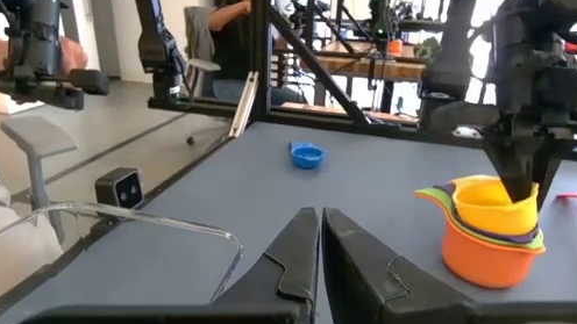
### The surface at (363, 222) is how far from the camera (inches)?
18.5

### Estimate how far the surface at (456, 60) lies from the surface at (283, 293) in the physical scene. (in inches)
27.1

### Tell me if the surface at (456, 60) is farther away than the surface at (540, 30).
Yes.

### Could you tell me how far apart the surface at (540, 30) and the surface at (565, 207) really are (inches)?
13.4

### Need to know if the surface at (48, 235) is further from the camera than the surface at (283, 293).
Yes.

### Estimate the distance from the camera to the surface at (565, 207). (in inches)
20.8

